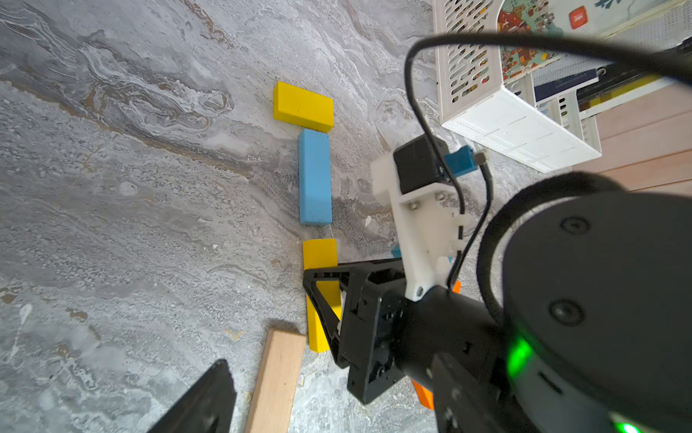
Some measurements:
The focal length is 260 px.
Seen from the camera, pixel 136,334 lies at a depth of 16.7 centimeters.
The z-distance from the camera to pixel 149,63 is 19.9 centimeters.
The range offset of pixel 252,186 beyond pixel 358,282 is 6.3 centimeters.
Pixel 263,38 lies at roughly 25.7 centimeters from the camera.
From the viewpoint of this photo, pixel 256,85 is 24.5 centimeters away.
